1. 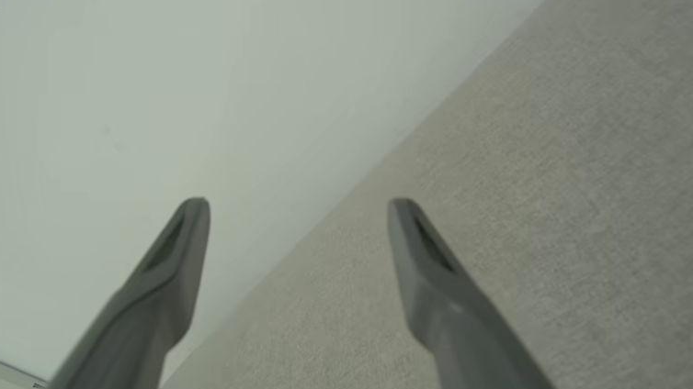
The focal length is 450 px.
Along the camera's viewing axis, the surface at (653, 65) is 25 cm out.
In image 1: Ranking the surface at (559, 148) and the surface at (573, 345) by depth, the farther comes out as the surface at (559, 148).
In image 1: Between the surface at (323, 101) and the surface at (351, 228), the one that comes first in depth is the surface at (351, 228).
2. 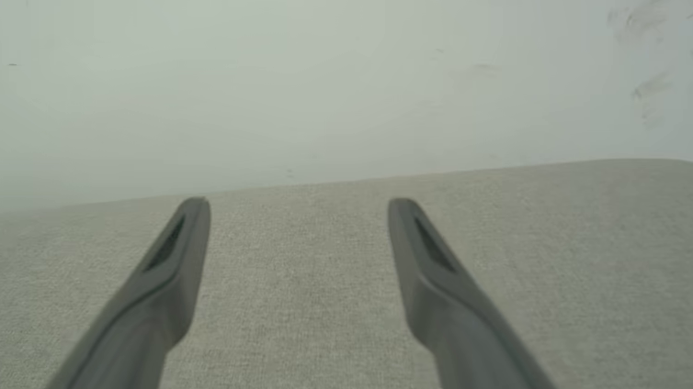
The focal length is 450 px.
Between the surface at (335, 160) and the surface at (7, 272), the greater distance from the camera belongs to the surface at (335, 160).
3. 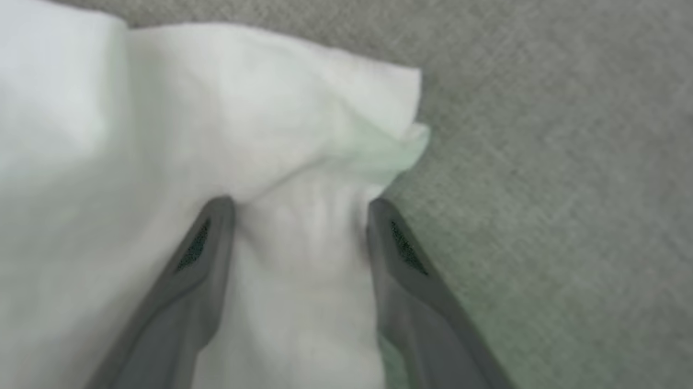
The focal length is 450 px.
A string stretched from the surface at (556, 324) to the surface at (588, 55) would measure 6 cm.
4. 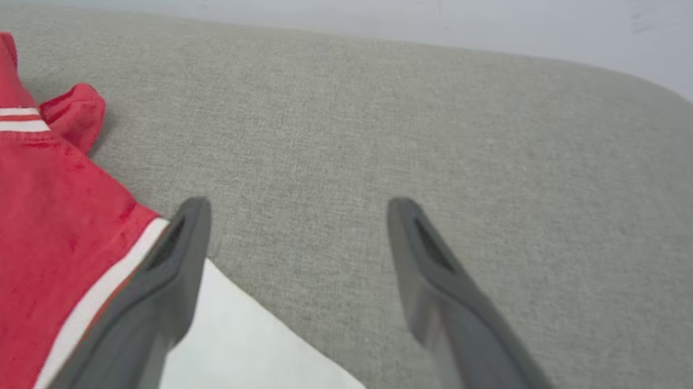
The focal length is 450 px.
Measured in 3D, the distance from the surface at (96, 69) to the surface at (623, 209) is 34 cm.
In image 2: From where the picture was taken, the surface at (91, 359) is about 7 cm away.
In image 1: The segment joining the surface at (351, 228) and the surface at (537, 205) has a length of 21 cm.
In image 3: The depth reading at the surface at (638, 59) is 9 cm.
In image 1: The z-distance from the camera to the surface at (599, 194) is 24 cm.
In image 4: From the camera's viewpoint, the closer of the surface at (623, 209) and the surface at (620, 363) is the surface at (620, 363).
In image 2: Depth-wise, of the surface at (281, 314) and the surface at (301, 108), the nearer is the surface at (281, 314).
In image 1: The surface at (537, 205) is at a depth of 26 cm.
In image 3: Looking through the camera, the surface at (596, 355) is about 10 cm away.
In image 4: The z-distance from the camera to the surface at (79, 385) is 6 cm.
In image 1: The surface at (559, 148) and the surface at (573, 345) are 12 cm apart.
